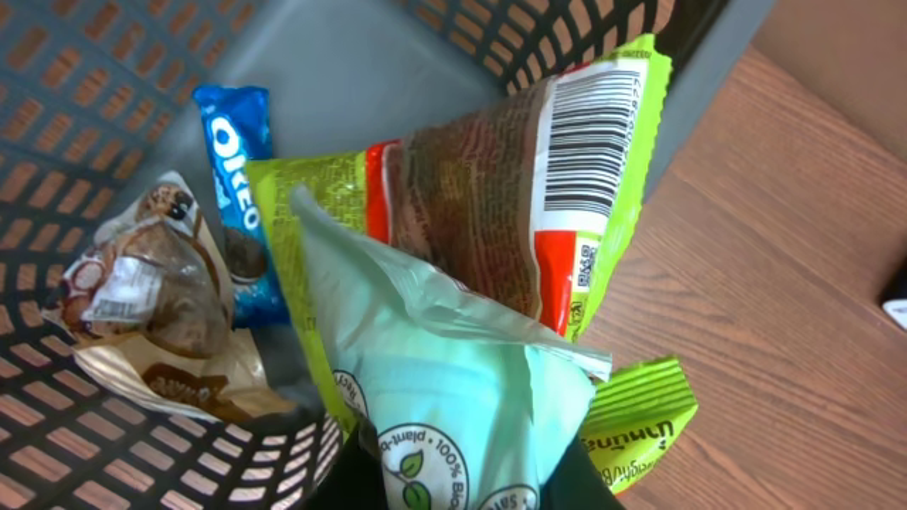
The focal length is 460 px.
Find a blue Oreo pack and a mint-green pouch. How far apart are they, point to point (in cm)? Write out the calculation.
Blue Oreo pack: pixel (234, 106), depth ≈ 35.2 cm
Mint-green pouch: pixel (464, 380), depth ≈ 6.5 cm
Gap in the image plane ≈ 21.7 cm
Depth gap = 35.2 - 6.5 = 28.7 cm
Distance = √(gap in the image plane² + depth gap²) = √(21.7² + 28.7²) = 36.0 cm
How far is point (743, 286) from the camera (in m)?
0.47
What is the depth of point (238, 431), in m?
0.35
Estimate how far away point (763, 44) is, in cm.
48.1
